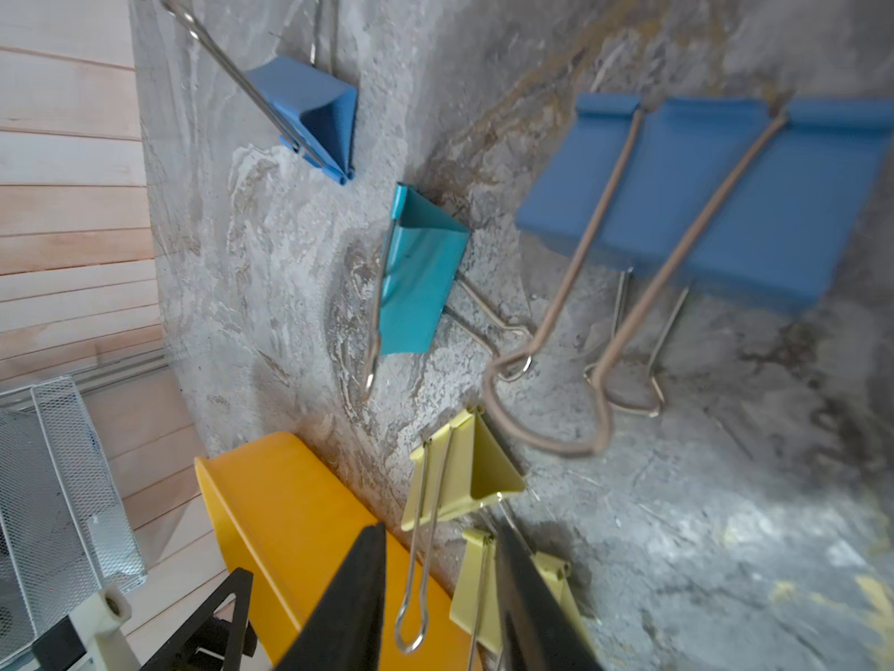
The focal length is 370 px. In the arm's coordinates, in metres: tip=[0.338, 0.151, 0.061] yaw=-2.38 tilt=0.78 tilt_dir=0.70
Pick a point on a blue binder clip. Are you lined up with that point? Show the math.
Blue binder clip: at (310, 103)
Where the gripper would land, going straight down: (545, 447)
Gap right in the picture ≈ -0.094 m
Gap up in the picture ≈ 0.100 m
Picture right, in the arm's axes = (cos(yaw), sin(yaw)) = (cos(-2.38), sin(-2.38)) = (-0.724, -0.690)
Picture up, in the arm's axes = (-sin(yaw), cos(yaw)) = (0.690, -0.724)
Move = gap right × picture right + gap up × picture up = -0.094 × (-0.724, -0.690) + 0.100 × (0.690, -0.724) = (0.137, -0.008) m
New position = tip + move = (0.338, 0.151) + (0.137, -0.008) = (0.475, 0.143) m
Distance to move = √(0.137² + (-0.008)²) = 0.137 m
Lined up (within 0.02 m)? 0.137 ≥ 0.02, so no
